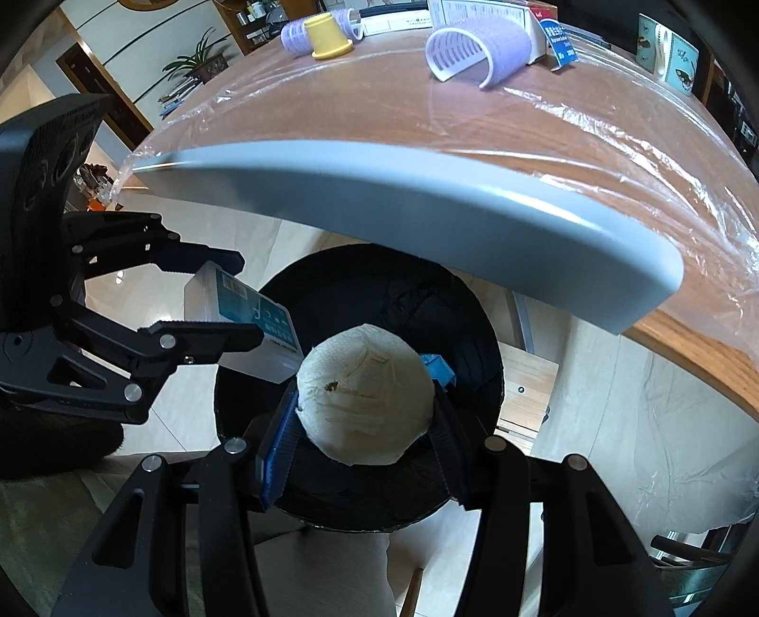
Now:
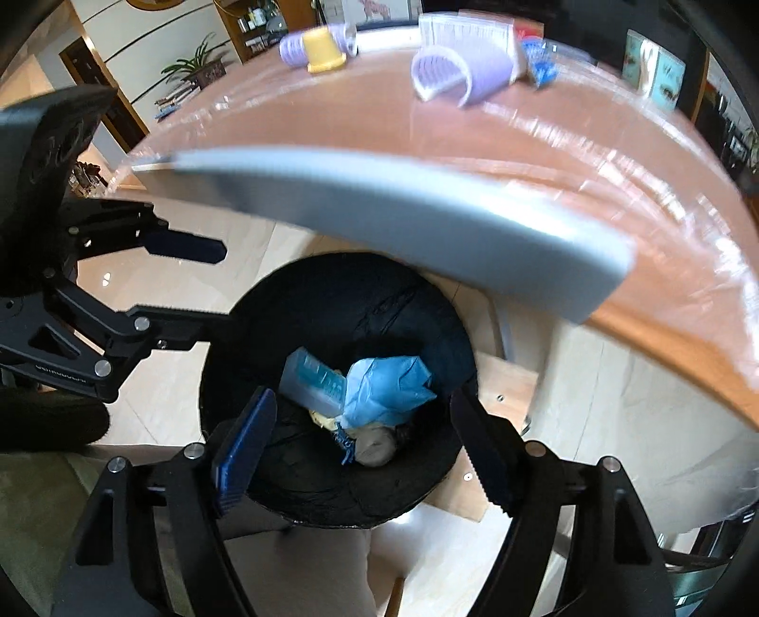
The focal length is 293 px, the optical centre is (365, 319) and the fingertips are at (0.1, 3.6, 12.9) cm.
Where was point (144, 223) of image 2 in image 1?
[154, 238]
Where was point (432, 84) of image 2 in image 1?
[450, 65]
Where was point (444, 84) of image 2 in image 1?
[463, 64]
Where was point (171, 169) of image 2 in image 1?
[174, 167]
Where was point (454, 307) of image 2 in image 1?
[477, 301]
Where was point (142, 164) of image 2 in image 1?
[144, 165]
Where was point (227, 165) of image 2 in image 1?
[233, 161]
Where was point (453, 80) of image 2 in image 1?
[472, 59]
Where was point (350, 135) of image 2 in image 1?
[363, 123]
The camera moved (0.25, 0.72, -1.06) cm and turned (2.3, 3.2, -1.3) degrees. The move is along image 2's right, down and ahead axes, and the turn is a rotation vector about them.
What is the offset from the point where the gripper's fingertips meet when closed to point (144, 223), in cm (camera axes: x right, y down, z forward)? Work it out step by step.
Same point in image 1: (154, 238)
Lens distortion: too large to triangulate
Depth: about 13.2 cm
Right of the camera: about -13.3 cm
Down from the camera: about -5.8 cm
From the fingertips = (right, down, depth) - fingertips = (-13.3, -5.8, 13.2) - (0.1, 3.6, 12.9) = (-13.4, -9.4, 0.3) cm
Is that point where the fingertips would close? no
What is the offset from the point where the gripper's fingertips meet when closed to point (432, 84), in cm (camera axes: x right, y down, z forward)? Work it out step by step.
Same point in image 1: (450, 65)
Lens distortion: too large to triangulate
Depth: about 13.0 cm
Right of the camera: about 4.0 cm
Down from the camera: about -14.1 cm
From the fingertips = (right, down, depth) - fingertips = (4.0, -14.1, 13.0) - (0.1, 3.6, 12.9) = (3.9, -17.7, 0.1) cm
Is that point where the fingertips would close? no
